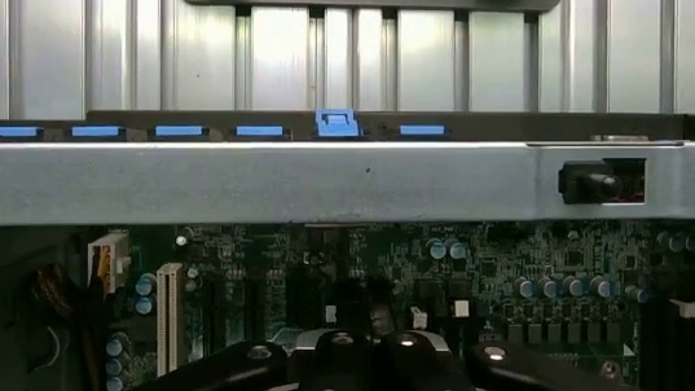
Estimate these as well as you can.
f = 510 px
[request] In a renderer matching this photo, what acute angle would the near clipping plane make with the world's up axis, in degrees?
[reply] 84
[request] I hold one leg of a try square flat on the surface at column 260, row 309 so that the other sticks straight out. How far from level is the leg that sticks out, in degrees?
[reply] 89
